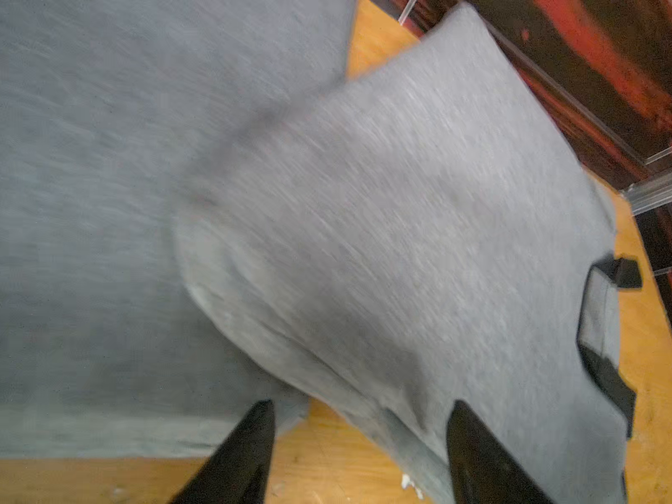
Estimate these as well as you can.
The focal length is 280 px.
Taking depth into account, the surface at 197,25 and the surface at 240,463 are 179 mm apart.
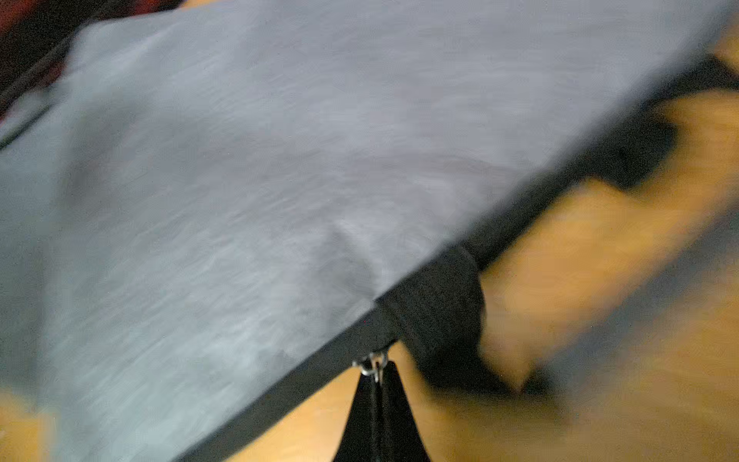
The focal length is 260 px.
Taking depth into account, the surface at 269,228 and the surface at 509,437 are 125 mm apart.
